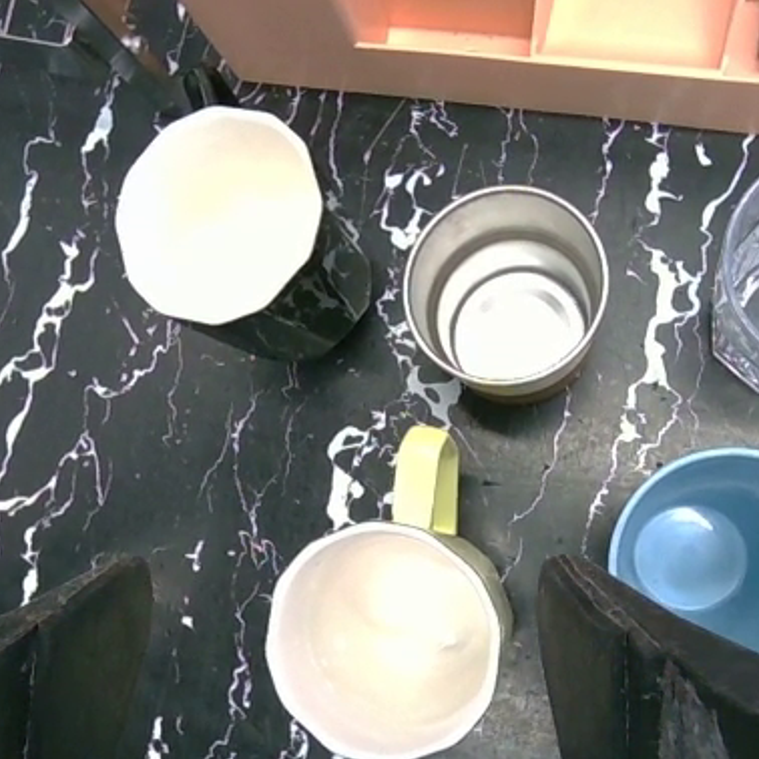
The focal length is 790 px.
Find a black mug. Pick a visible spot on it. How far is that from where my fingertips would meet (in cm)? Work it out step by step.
Where the fingertips would meet: at (344, 570), depth ≈ 14.9 cm
Black mug: at (235, 247), depth ≈ 29.6 cm
Forward = object depth − fingertip depth = 29.6 − 14.9 = 14.7 cm
Right of the fingertips ≈ -4.9 cm
Down from the fingertips ≈ -10.4 cm
Straight-line distance = √(forward² + right² + down²) = √(14.7² + (-4.9)² + (-10.4)²) = 18.7 cm
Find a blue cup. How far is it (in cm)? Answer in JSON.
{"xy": [735, 539], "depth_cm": 34.5}
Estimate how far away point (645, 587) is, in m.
0.353
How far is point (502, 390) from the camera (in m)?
0.317
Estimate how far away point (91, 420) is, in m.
0.429
